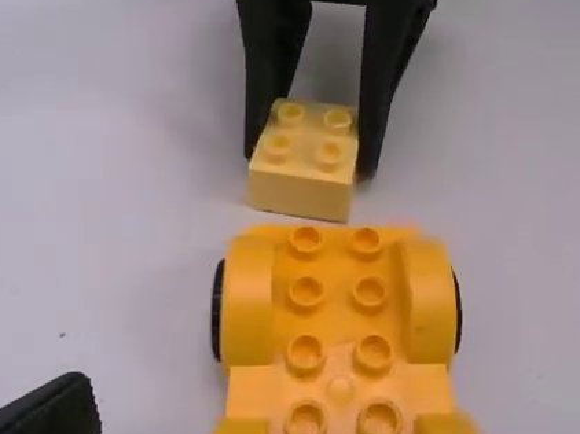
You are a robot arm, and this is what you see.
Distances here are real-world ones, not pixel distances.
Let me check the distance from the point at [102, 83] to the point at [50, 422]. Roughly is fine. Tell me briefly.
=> approx 16 centimeters
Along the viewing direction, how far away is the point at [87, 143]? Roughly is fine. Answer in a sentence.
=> It's roughly 20 centimeters from the lens.
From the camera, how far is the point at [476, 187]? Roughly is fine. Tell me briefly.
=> About 19 centimeters from the camera.
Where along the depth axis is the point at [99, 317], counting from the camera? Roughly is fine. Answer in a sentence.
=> It's roughly 16 centimeters from the lens.
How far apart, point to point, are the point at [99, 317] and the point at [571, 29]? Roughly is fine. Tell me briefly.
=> Just about 25 centimeters.
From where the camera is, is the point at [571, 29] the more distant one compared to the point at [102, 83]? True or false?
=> true
